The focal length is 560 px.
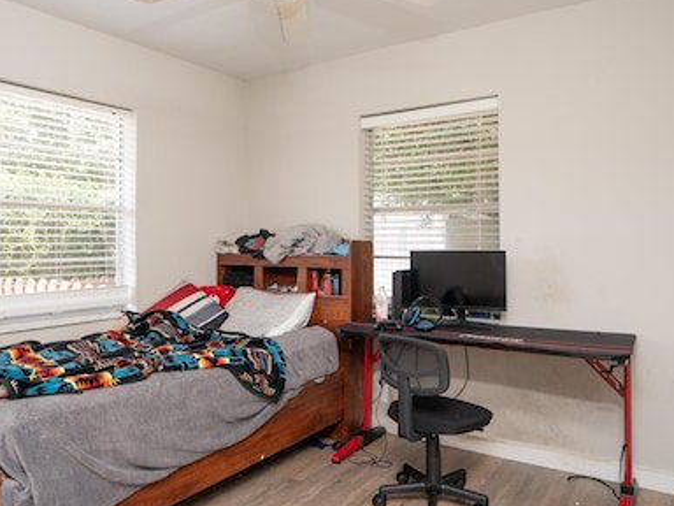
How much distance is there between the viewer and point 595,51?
3.08 metres

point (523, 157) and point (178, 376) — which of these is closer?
point (178, 376)

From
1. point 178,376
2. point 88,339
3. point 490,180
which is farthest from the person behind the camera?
point 490,180

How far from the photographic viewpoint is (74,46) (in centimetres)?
317

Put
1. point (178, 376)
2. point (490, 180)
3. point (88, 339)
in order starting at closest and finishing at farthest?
1. point (178, 376)
2. point (88, 339)
3. point (490, 180)

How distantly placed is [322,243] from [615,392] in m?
1.90

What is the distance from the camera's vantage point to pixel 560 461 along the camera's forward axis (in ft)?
10.6

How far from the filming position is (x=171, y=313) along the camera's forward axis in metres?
3.29

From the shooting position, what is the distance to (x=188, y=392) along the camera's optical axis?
7.99 feet

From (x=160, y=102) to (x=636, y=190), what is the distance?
116 inches

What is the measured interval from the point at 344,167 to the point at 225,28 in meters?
1.22

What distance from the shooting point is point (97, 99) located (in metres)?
3.31

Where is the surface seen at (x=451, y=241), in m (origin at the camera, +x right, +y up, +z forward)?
(0.73, 0.08, 3.63)

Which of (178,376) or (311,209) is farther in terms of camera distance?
(311,209)

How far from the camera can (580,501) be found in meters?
2.87

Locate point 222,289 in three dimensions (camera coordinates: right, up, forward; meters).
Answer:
(-0.80, -0.25, 3.83)

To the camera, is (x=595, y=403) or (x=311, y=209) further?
(x=311, y=209)

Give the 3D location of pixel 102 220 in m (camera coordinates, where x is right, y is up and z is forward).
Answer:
(-1.49, 0.21, 3.45)

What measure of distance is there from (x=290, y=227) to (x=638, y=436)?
8.04ft

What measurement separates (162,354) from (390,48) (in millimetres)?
2441

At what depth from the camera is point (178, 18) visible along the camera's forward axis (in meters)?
3.13

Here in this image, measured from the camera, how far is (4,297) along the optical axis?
2920 mm

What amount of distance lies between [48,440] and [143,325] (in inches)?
49.8
